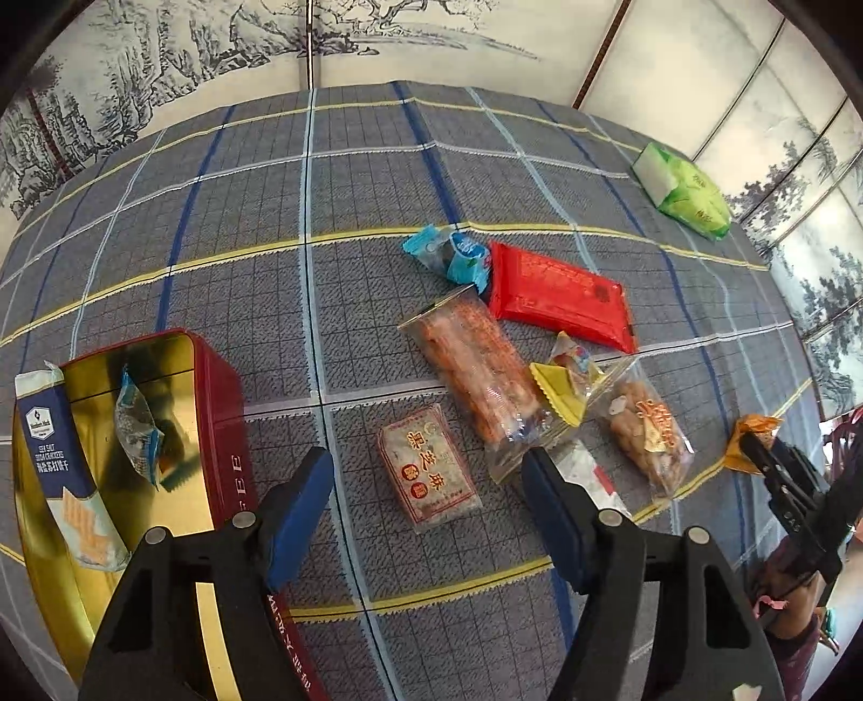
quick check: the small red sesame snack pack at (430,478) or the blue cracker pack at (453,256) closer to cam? The small red sesame snack pack is closer.
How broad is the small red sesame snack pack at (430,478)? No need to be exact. Best guess: 0.03 m.
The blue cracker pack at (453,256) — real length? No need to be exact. Estimated 0.05 m.
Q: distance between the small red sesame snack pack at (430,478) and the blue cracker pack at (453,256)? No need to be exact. Roughly 0.12 m.
